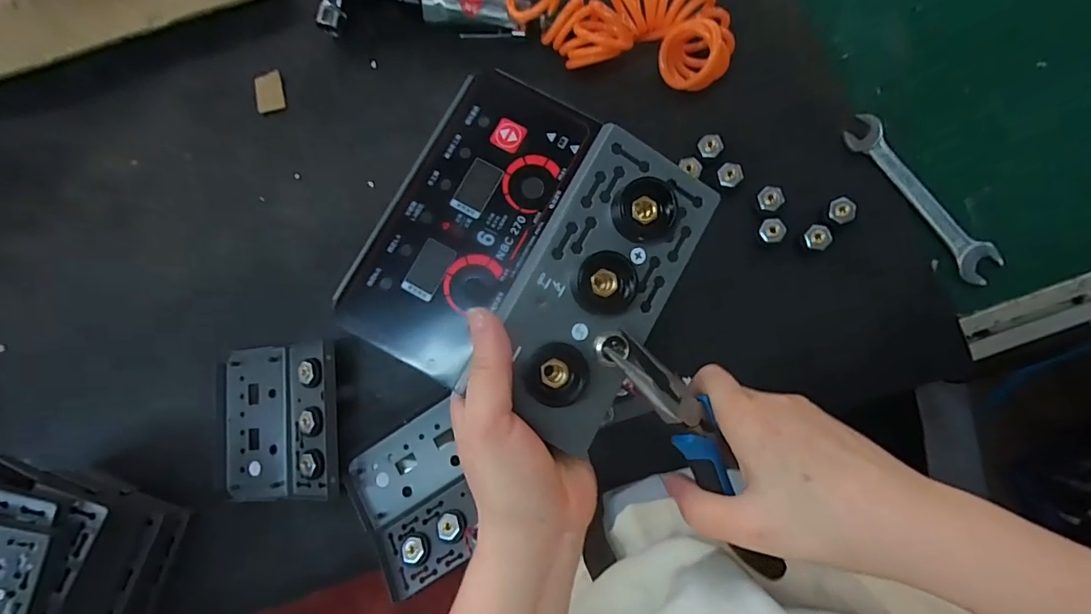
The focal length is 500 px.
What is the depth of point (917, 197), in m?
0.482
